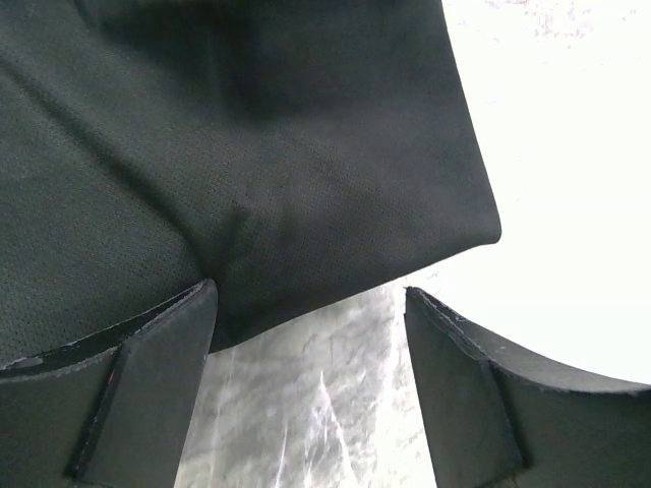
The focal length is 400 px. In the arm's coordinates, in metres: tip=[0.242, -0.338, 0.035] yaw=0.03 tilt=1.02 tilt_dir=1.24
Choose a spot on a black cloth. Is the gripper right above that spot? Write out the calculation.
Black cloth: pixel (279, 151)
Spot straight below the gripper: (291, 291)
Error right in the picture ≈ -0.005 m
Error up in the picture ≈ 0.056 m
Picture right, in the arm's axes = (cos(yaw), sin(yaw)) = (cos(0.03), sin(0.03)) = (1.000, 0.030)
Picture up, in the arm's axes = (-sin(yaw), cos(yaw)) = (-0.030, 1.000)
Move = error right × picture right + error up × picture up = -0.005 × (1.000, 0.030) + 0.056 × (-0.030, 1.000) = (-0.007, 0.056) m
Target = tip + move = (0.242, -0.338) + (-0.007, 0.056) = (0.235, -0.282) m
Length of the move = √((-0.007)² + 0.056²) = 0.056 m
Lined up (within 0.02 m)? 0.056 ≥ 0.02, so no
